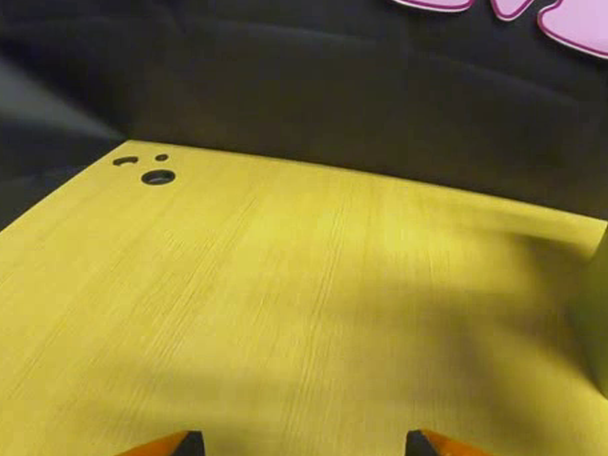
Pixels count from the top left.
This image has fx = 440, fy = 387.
Along the camera's viewing axis, pixel 232,323 is 385mm out.
The camera is separated from pixel 444,35 by 495mm.
A string stretched from pixel 58,236 to pixel 232,323 would measure 269mm.
In this image, the depth of pixel 58,236 is roughly 468mm.
